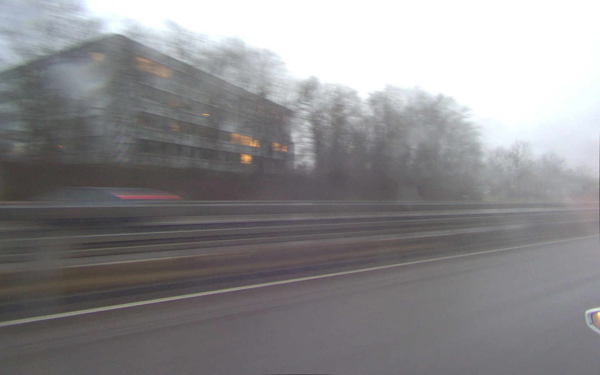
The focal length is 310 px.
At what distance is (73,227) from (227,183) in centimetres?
2260

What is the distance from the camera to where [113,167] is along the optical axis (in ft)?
66.2

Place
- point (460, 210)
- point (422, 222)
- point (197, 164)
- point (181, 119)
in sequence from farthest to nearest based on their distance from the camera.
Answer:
point (197, 164) > point (181, 119) > point (460, 210) > point (422, 222)

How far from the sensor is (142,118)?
2265 centimetres

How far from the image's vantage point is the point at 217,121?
82.1 ft

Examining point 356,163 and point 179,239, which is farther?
point 356,163

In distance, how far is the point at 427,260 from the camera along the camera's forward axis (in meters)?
6.93

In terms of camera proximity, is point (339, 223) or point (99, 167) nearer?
point (339, 223)

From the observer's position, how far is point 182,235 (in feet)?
17.4

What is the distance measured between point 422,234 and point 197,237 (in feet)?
24.7

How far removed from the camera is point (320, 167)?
30445mm

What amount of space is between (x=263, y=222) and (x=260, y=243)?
0.44m

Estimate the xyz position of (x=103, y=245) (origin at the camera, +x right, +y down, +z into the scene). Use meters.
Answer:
(-3.02, 0.81, 4.67)

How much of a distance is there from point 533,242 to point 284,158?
21.7 metres

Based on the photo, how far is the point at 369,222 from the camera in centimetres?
733

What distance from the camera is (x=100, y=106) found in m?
21.3

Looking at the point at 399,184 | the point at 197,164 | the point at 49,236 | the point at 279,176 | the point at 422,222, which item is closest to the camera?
the point at 49,236

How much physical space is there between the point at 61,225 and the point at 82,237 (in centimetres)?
48

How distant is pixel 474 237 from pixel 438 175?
38060mm

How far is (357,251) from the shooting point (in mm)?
7030

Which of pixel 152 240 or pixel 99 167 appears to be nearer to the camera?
pixel 152 240

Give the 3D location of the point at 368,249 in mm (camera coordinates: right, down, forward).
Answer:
(1567, 1361, 7267)

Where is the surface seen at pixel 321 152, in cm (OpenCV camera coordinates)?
(187, -359, 3038)
